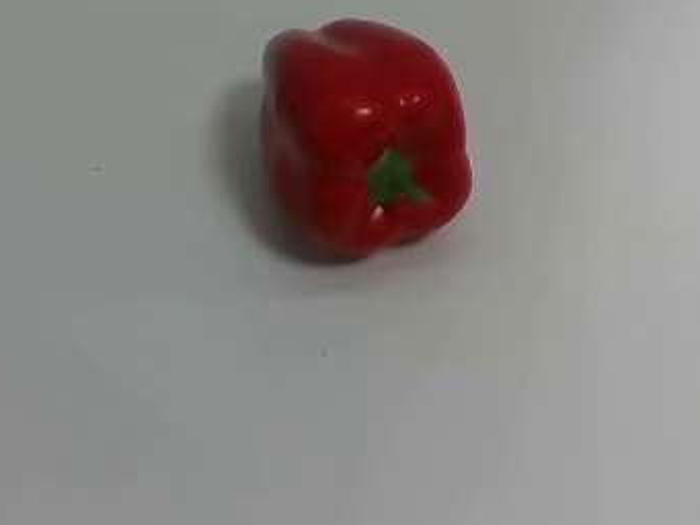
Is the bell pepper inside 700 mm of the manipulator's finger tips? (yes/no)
Yes
